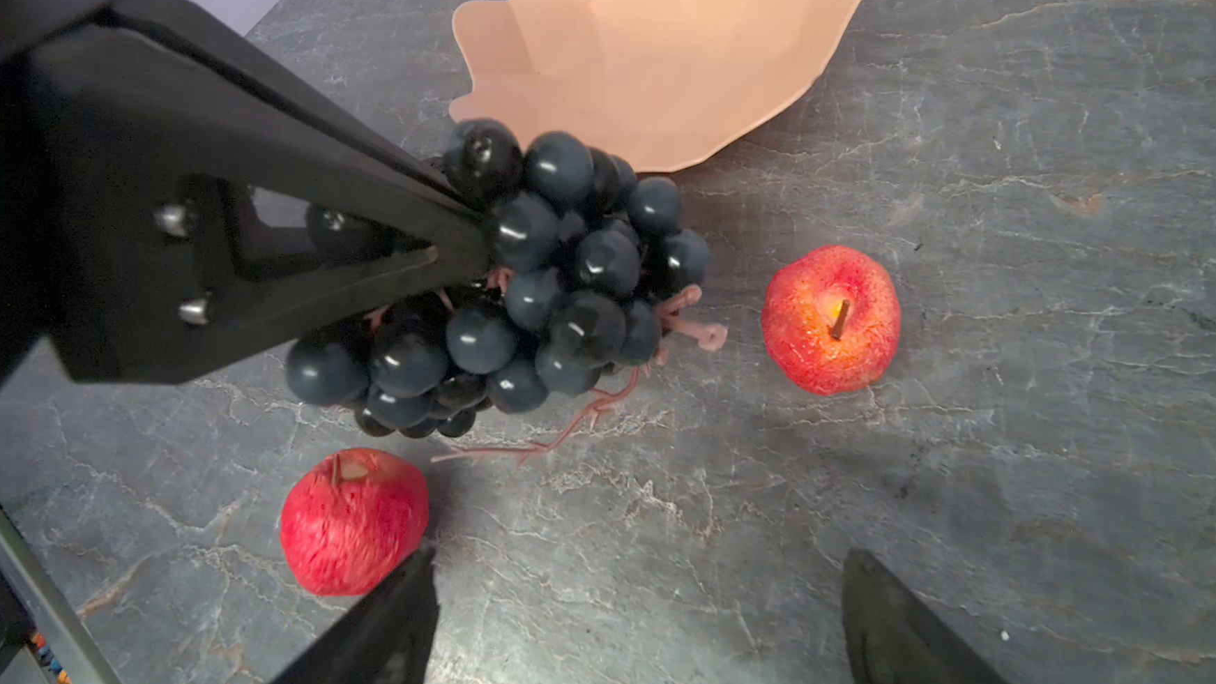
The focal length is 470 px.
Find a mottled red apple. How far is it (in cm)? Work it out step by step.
Position in the image: (832, 303)
Endpoints: (817, 249), (845, 391)
Size in the image = √((845 - 817)² + (391 - 249)²) = 145 px
Actual size ≈ 5.5 cm
Distance = focal length · actual size / size in the image = 470 · 5.5 / 145 = 17.8 cm
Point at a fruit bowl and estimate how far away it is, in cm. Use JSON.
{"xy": [669, 27], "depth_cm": 34.7}
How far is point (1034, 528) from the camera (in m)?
0.18
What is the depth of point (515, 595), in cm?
21.4
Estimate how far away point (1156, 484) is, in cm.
17.6
